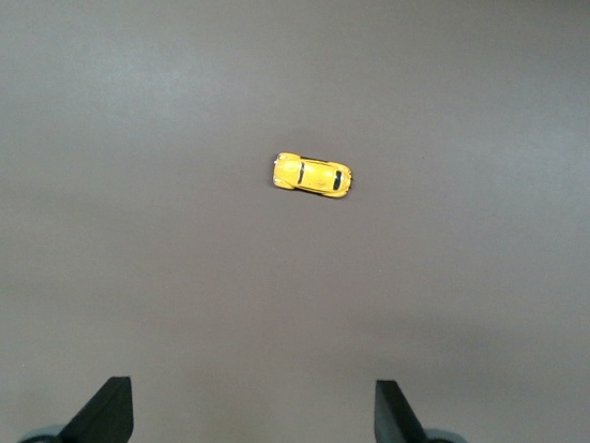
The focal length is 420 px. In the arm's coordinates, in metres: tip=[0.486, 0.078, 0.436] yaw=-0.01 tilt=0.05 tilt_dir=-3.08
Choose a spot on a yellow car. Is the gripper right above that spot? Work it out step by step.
Yellow car: pixel (297, 172)
Going straight down, the gripper lands at: (288, 242)
Offset right in the image ≈ 0.013 m
Offset up in the image ≈ 0.100 m
Image right, in the arm's axes = (cos(yaw), sin(yaw)) = (cos(-0.01), sin(-0.01)) = (1.000, -0.010)
Image up, in the arm's axes = (-sin(yaw), cos(yaw)) = (0.010, 1.000)
Move = offset right × image right + offset up × image up = 0.013 × (1.000, -0.010) + 0.100 × (0.010, 1.000) = (0.014, 0.100) m
New position = tip + move = (0.486, 0.078) + (0.014, 0.100) = (0.500, 0.178) m
Length of the move = √(0.014² + 0.100²) = 0.101 m
Lined up (within 0.02 m)? 0.101 ≥ 0.02, so no
